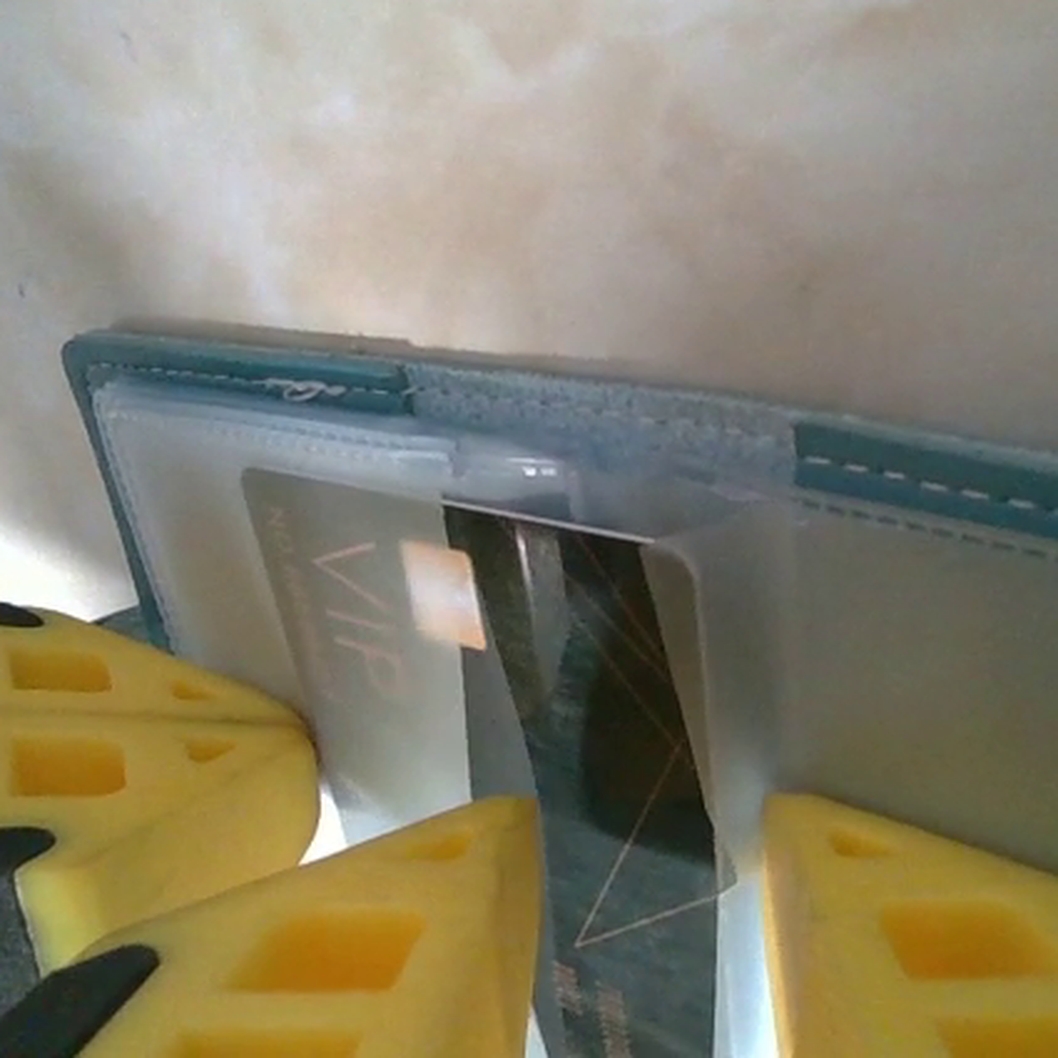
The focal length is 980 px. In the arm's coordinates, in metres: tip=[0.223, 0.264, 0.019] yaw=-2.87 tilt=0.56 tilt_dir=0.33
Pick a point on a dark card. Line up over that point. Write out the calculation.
Dark card: at (596, 685)
Where the gripper would land: (653, 839)
Gap right in the picture ≈ -0.006 m
Gap up in the picture ≈ 0.015 m
Picture right, in the arm's axes = (cos(yaw), sin(yaw)) = (cos(-2.87), sin(-2.87)) = (-0.963, -0.268)
Picture up, in the arm's axes = (-sin(yaw), cos(yaw)) = (0.268, -0.963)
Move = gap right × picture right + gap up × picture up = -0.006 × (-0.963, -0.268) + 0.015 × (0.268, -0.963) = (0.010, -0.013) m
New position = tip + move = (0.223, 0.264) + (0.010, -0.013) = (0.233, 0.251) m
Distance to move = √(0.010² + (-0.013)²) = 0.016 m
Lined up to begin with (within 0.02 m)? 0.016 < 0.02, so yes
